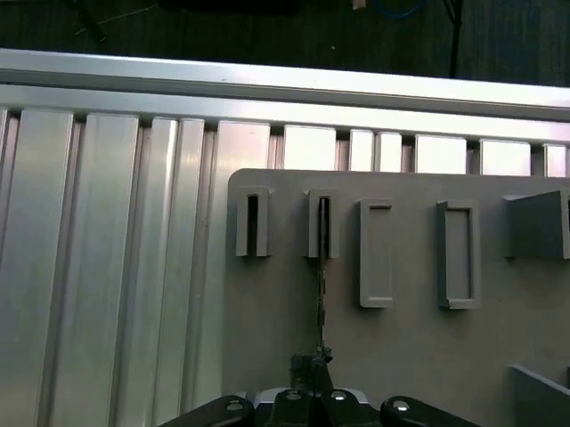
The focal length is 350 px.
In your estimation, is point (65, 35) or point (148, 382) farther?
point (65, 35)

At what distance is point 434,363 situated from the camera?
194mm

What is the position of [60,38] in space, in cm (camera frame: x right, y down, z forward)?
(-70.7, -56.8, 110.2)

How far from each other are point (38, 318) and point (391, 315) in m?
0.200

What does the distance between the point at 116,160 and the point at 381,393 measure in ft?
0.661

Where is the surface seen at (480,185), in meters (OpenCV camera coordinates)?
(0.114, -0.019, 0.203)

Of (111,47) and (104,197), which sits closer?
(104,197)

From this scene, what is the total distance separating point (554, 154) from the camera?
0.212 metres

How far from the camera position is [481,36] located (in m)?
1.101

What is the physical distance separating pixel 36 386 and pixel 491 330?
25.8 cm

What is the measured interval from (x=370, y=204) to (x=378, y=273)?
3.7cm

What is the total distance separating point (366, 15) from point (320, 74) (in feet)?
3.501

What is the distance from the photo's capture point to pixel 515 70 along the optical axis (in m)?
1.090

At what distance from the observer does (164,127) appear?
20.9 cm

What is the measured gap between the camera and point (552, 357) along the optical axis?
0.641ft

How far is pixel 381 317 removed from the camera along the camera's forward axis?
0.196 meters

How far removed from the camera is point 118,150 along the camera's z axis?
0.680 ft

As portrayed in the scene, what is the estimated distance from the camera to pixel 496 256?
200mm

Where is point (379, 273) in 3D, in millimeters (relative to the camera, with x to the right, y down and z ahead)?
(51, 29, 188)
